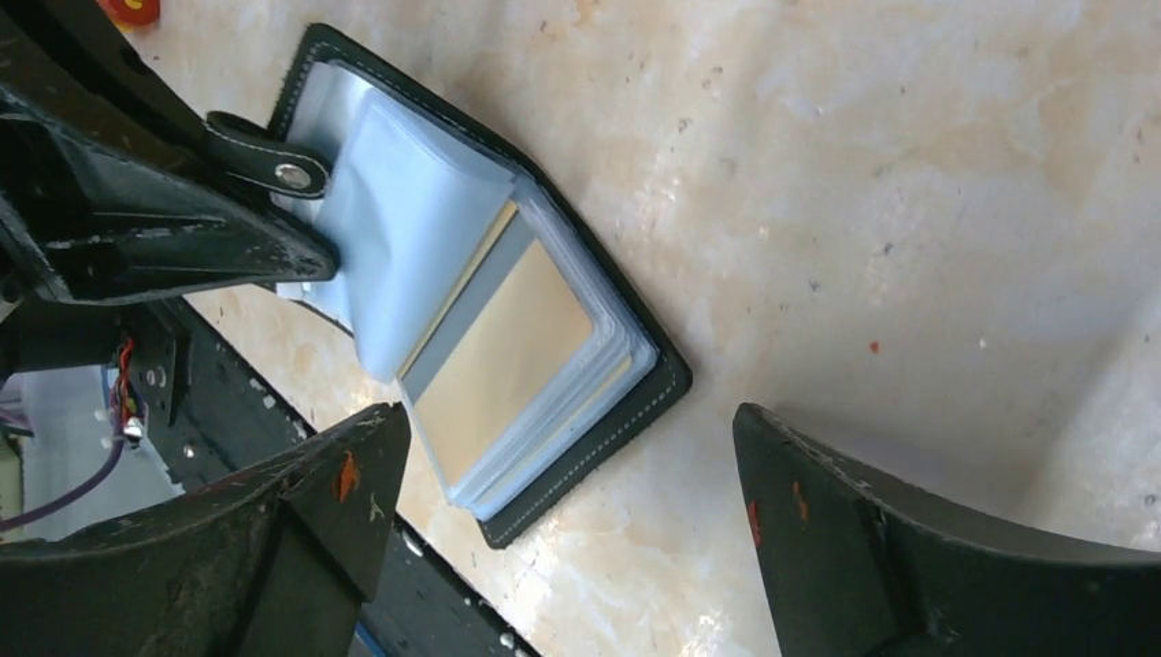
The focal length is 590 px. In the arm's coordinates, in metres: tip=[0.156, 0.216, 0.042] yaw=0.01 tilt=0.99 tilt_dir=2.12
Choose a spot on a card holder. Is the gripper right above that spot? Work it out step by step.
Card holder: pixel (325, 48)
Going straight down, the gripper lands at: (613, 401)
Error right in the picture ~ -0.065 m
Error up in the picture ~ 0.097 m
Picture right, in the arm's axes = (cos(yaw), sin(yaw)) = (cos(0.01), sin(0.01)) = (1.000, 0.010)
Picture up, in the arm's axes = (-sin(yaw), cos(yaw)) = (-0.010, 1.000)
Move = error right * picture right + error up * picture up = -0.065 * (1.000, 0.010) + 0.097 * (-0.010, 1.000) = (-0.066, 0.096) m
Target = tip + move = (0.156, 0.216) + (-0.066, 0.096) = (0.090, 0.312) m
Distance to move = sqrt((-0.066)**2 + 0.096**2) = 0.116 m
Lined up (within 0.02 m)? 0.116 >= 0.02, so no
